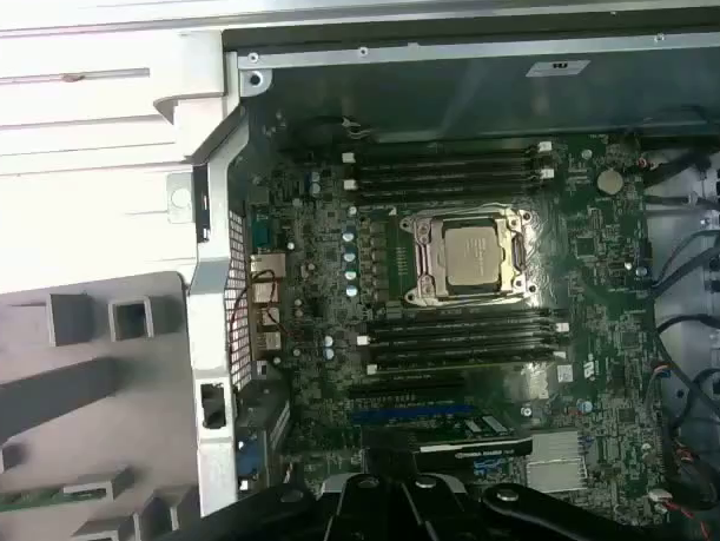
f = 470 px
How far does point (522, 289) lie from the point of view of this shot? ~35.7 cm
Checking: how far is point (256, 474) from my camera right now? ~23.9 cm
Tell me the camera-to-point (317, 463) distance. ~34.5 cm
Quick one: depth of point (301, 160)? ~35.9 cm
